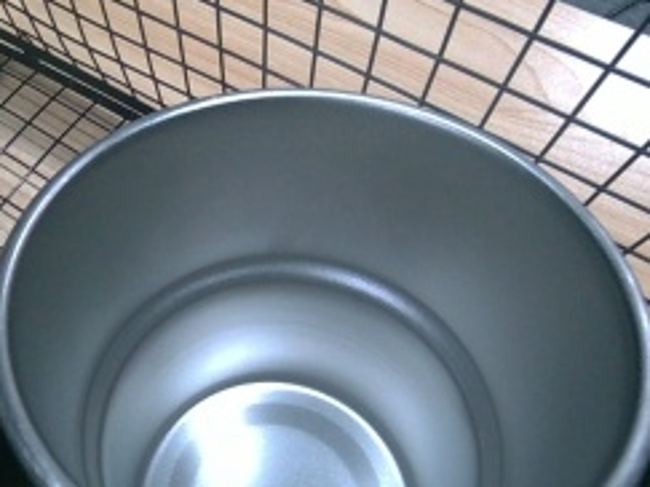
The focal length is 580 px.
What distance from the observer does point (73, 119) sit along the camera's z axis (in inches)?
7.46

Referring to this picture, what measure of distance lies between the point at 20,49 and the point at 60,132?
0.123 feet

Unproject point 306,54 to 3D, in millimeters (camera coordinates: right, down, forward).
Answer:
(-7, -67, 210)

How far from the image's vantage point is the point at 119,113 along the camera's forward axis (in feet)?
0.621

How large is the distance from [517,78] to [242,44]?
97mm

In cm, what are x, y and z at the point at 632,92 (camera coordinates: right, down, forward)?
(10.2, -5.1, 21.4)

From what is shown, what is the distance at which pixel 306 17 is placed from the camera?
0.712 feet

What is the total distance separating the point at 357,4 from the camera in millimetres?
220

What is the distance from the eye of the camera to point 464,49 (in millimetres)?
218

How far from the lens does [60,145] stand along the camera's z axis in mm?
185

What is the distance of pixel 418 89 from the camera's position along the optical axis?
0.210 meters

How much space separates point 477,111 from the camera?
0.207 meters

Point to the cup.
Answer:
[303, 389]
